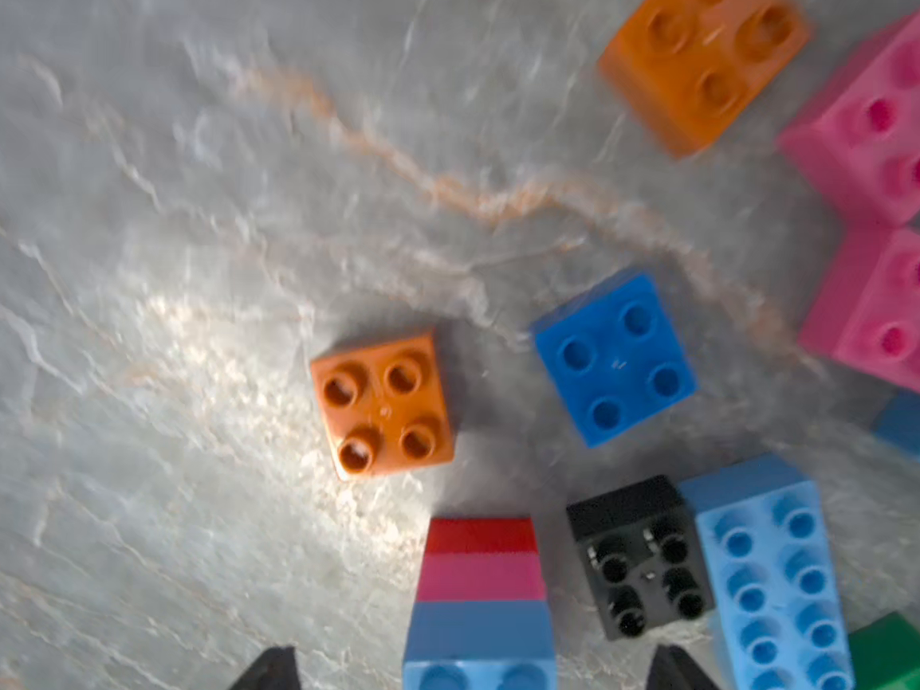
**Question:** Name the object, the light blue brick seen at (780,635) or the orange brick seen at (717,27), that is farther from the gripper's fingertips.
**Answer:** The orange brick.

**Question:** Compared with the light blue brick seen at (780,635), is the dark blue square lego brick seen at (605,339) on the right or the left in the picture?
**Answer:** Left.

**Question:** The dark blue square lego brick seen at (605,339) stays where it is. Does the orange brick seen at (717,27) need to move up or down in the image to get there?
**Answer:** Down.

